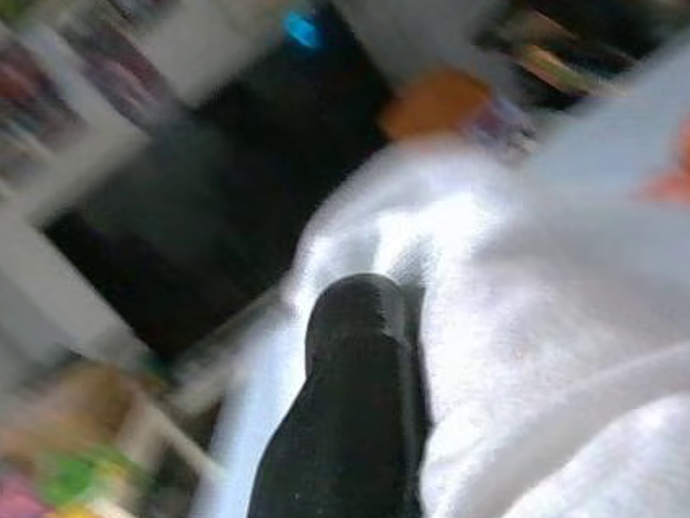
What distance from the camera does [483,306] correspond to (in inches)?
2.97

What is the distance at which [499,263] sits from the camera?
8.1cm

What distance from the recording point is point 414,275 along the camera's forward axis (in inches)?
3.97

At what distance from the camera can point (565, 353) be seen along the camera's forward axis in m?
0.065

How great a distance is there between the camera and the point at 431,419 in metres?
0.068

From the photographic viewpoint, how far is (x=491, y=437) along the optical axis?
62mm

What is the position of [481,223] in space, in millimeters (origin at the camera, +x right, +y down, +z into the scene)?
(18, -5, 87)

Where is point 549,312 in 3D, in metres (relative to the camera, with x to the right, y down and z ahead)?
(0.022, 0.006, 0.071)

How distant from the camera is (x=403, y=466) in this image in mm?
65

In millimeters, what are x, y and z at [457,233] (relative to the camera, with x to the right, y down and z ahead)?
(16, -4, 91)

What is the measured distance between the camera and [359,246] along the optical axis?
0.372 feet

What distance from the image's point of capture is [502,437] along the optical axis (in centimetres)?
6.2
